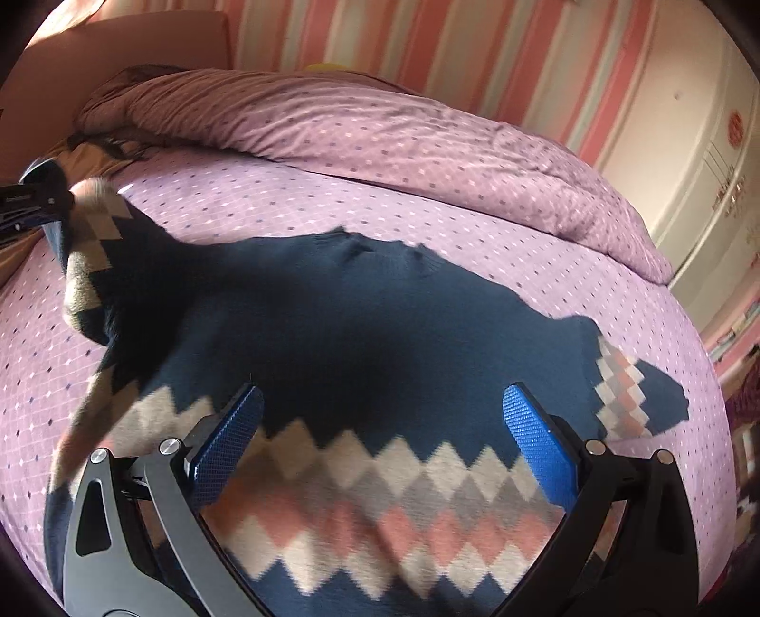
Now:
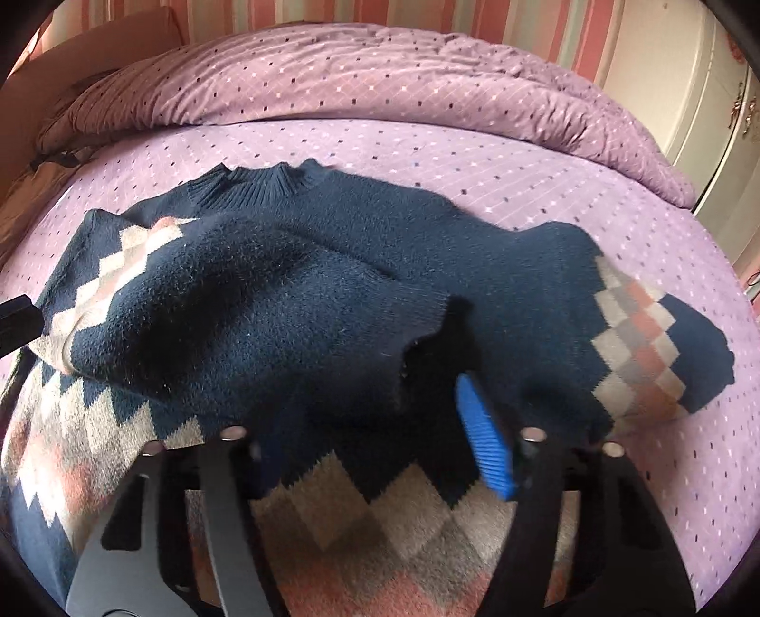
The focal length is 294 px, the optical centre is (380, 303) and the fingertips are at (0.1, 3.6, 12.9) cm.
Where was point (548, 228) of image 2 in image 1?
[574, 319]
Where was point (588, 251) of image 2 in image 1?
[594, 334]
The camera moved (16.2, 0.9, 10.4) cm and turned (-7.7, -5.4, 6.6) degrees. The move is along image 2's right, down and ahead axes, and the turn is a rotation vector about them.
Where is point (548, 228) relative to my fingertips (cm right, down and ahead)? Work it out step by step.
In image 1: (574, 319)
Lens distortion: too large to triangulate
Estimated depth ~ 22.7 cm
Right of the camera ~ 15.2 cm
Down from the camera ~ -6.8 cm
Offset = (right, down, depth) - fingertips = (15.2, -6.8, 22.7) - (0.1, 3.6, 12.9) = (15.1, -10.4, 9.8) cm
If I closed now, would that point be between the fingertips? no
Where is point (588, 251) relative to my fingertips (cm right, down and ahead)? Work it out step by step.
In image 1: (594, 334)
Lens distortion: too large to triangulate
Estimated depth ~ 21.6 cm
Right of the camera ~ 19.1 cm
Down from the camera ~ -4.8 cm
Offset = (right, down, depth) - fingertips = (19.1, -4.8, 21.6) - (0.1, 3.6, 12.9) = (19.0, -8.4, 8.7) cm
If I closed now, would that point be between the fingertips? no
